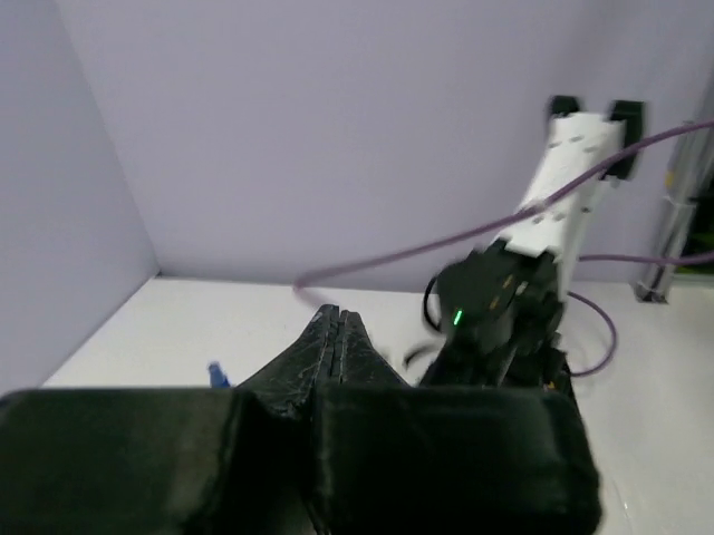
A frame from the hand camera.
**depth from camera for the spot at (x=511, y=106)
Measure in millimetres. No need to be exact. Return JSON.**
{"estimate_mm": 667}

**quick q: the spot at (x=573, y=52) under 300 millimetres from the cam? Return JSON.**
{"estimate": false}

**How much depth separates the spot at (x=532, y=234) from the spot at (x=99, y=224), in millimetres? No need to be exact. Return JSON.**
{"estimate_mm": 422}

**What's the depth of the spot at (x=31, y=48) in this frame, in millimetres? No need to be exact. Return JSON.**
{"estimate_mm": 673}

**How far is the spot at (x=652, y=84) from where the picture was taken, in millimetres? No need to be exact. Return JSON.**
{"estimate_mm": 614}

**Is the spot at (x=473, y=330) less than 700 millimetres out from the lens? Return JSON.**
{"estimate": true}

**How far from the spot at (x=532, y=234) is the spot at (x=31, y=48), in millimetres? No need to be exact. Return JSON.**
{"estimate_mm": 784}

